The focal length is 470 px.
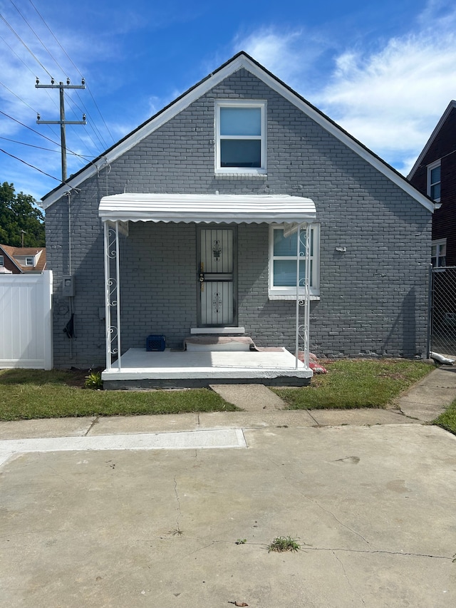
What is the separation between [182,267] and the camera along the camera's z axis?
9594 mm

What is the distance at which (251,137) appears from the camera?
31.7 feet

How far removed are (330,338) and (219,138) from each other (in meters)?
4.74

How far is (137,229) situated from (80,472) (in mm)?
5865

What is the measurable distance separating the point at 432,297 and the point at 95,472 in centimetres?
807

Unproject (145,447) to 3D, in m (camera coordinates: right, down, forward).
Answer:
(-0.91, 1.59, 5.21)

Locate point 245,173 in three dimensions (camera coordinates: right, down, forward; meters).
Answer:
(0.36, -2.66, 9.59)

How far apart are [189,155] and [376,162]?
3.84 metres

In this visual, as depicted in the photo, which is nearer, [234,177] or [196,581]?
[196,581]

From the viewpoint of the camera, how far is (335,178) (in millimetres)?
9719

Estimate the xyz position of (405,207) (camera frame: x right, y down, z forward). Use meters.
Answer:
(3.73, -2.03, 9.85)

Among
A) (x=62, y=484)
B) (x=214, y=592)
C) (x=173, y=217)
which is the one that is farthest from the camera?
(x=173, y=217)

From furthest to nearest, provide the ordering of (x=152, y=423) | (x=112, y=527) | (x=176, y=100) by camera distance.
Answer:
(x=176, y=100), (x=152, y=423), (x=112, y=527)

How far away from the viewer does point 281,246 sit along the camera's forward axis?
391 inches

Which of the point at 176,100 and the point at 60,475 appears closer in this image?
the point at 60,475

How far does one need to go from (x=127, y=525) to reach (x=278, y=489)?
4.42 feet

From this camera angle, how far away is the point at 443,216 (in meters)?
16.6

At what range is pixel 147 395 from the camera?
7.20 metres

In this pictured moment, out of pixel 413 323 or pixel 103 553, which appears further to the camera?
pixel 413 323

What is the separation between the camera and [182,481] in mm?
4312

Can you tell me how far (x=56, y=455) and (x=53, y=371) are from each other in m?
4.46

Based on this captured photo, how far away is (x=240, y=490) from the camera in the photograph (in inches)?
162

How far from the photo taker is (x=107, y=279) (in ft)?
24.4
